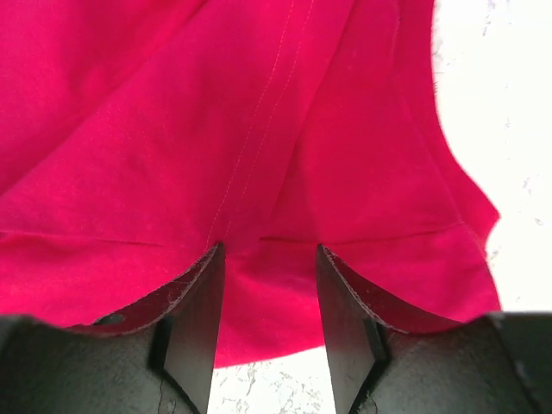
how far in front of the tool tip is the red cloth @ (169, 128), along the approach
approx. 1.6 in
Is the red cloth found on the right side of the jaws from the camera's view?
nope
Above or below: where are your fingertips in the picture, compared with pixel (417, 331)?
above
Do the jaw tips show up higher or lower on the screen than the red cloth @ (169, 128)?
lower
